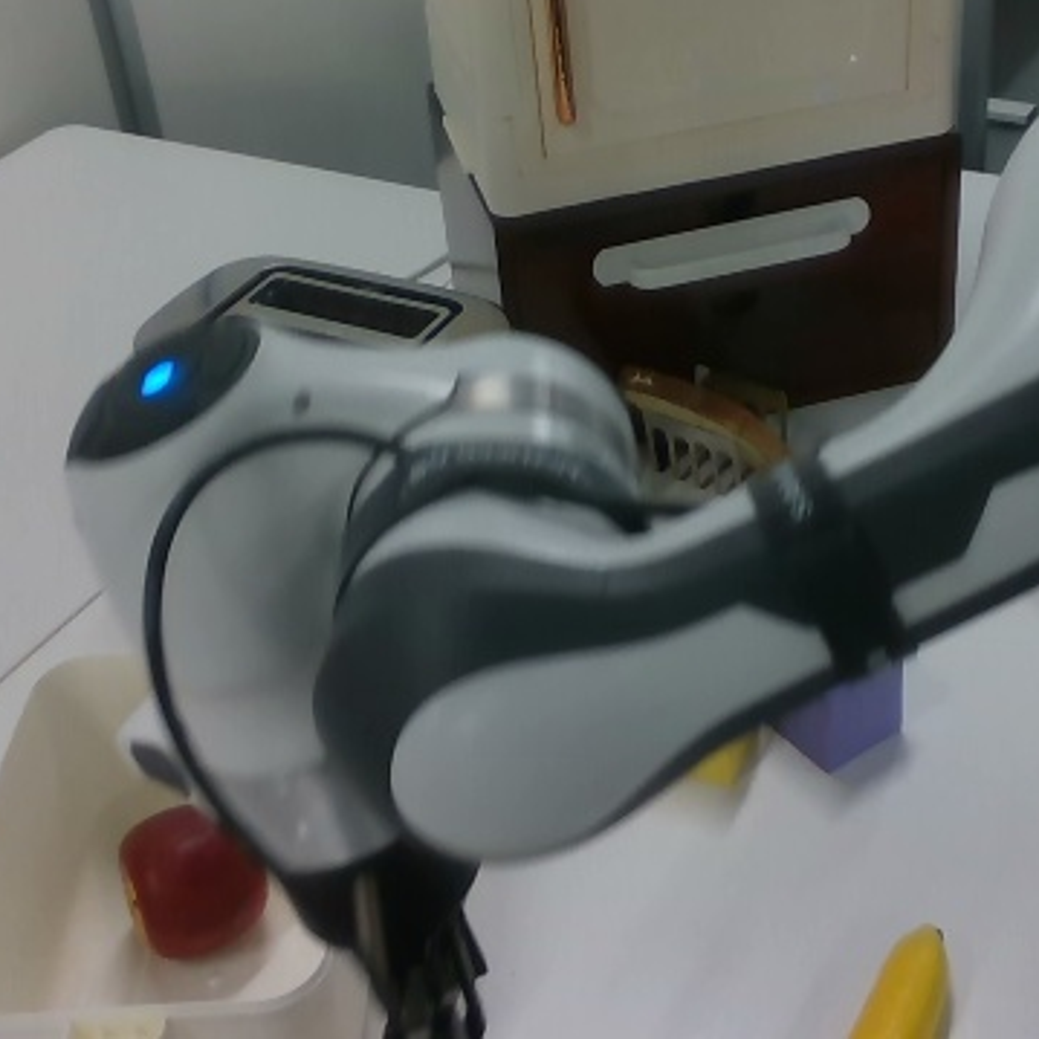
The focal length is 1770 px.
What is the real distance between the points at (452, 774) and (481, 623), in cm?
4.0
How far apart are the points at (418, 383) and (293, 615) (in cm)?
8.2
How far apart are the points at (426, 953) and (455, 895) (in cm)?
2.3
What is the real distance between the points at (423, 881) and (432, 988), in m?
0.050
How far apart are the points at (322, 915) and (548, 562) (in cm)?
22.8
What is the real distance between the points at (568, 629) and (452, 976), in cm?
26.3
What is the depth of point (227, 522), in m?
0.528
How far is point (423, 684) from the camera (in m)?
0.459
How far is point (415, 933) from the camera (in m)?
0.633
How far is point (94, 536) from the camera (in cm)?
54.0
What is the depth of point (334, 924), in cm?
62.9
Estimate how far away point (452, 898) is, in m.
0.639
